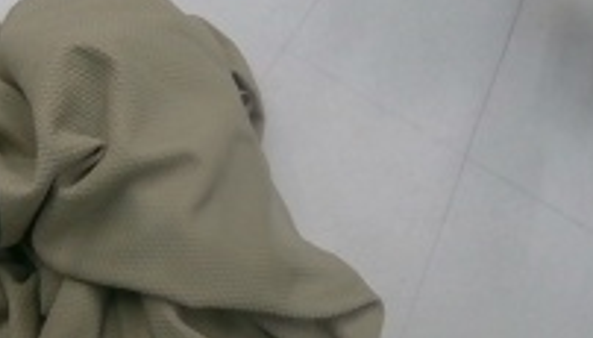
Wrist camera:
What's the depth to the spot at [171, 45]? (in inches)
5.9 inches.
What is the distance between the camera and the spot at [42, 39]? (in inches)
5.6 inches.
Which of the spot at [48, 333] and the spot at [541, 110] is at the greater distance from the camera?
The spot at [541, 110].
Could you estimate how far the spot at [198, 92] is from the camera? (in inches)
5.8 inches.
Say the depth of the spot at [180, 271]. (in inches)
5.1 inches.
